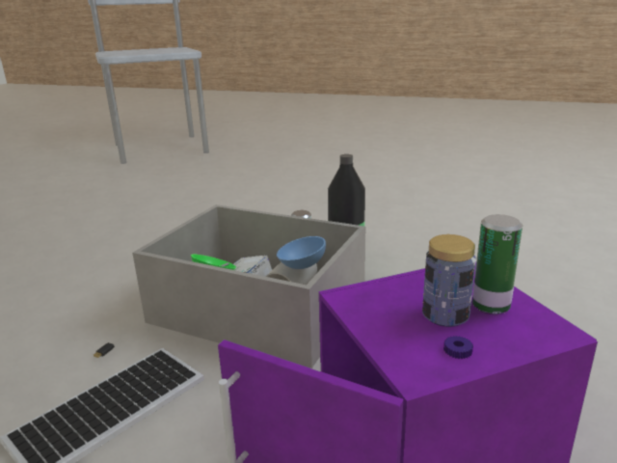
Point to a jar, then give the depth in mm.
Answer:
(448, 280), 660 mm

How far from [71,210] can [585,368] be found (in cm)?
164.1

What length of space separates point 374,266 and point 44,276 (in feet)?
2.81

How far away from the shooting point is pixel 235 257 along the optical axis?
51.89 inches

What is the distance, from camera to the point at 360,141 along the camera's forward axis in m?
2.58

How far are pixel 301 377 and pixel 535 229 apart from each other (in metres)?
1.14

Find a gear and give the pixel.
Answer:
(458, 347)

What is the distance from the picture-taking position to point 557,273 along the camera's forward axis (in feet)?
4.15

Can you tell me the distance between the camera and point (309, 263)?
104.7 cm

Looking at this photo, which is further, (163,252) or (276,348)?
(163,252)

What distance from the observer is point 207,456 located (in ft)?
2.54

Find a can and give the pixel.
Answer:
(496,263)

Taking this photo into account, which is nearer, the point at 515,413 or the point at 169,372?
the point at 515,413

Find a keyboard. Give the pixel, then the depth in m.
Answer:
(101,411), 0.845 m

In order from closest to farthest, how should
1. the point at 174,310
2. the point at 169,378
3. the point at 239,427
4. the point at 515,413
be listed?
the point at 515,413
the point at 239,427
the point at 169,378
the point at 174,310

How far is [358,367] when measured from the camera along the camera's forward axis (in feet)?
2.84

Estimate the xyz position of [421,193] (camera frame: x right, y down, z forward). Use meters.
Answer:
(0.407, -0.137, 1.836)

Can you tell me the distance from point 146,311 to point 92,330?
0.398ft

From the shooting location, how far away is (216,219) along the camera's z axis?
128.8 cm

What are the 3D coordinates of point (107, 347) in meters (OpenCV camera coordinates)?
(-0.400, 0.231, 1.018)

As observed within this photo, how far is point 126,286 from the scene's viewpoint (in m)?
1.26
